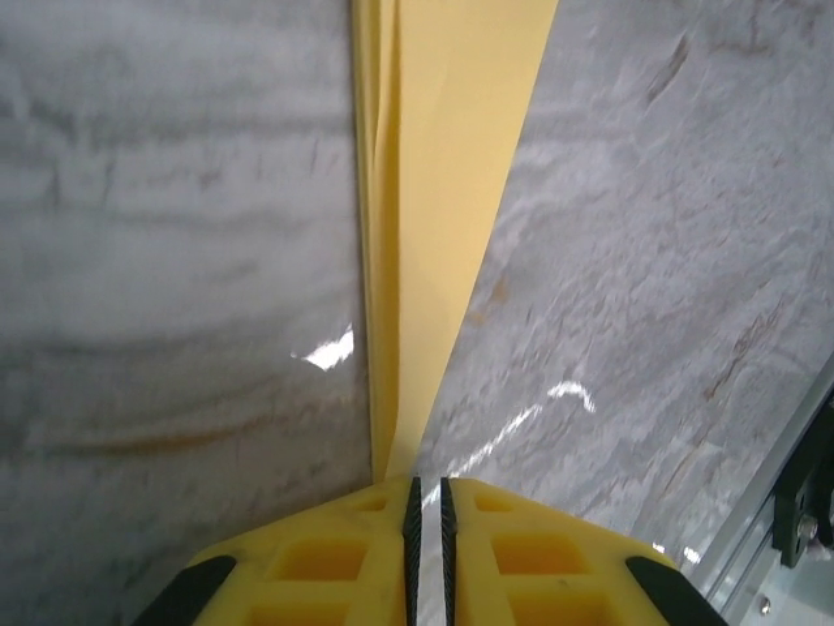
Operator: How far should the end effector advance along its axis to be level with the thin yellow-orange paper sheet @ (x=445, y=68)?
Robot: 0.022 m forward.
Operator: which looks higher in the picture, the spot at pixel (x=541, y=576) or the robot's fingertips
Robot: The robot's fingertips.
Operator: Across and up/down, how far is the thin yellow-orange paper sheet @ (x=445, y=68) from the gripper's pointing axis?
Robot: 0.002 m right / 0.072 m up.
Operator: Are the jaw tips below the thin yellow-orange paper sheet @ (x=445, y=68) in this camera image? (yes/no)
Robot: Yes.
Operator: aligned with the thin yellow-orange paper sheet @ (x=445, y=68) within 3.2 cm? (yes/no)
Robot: No
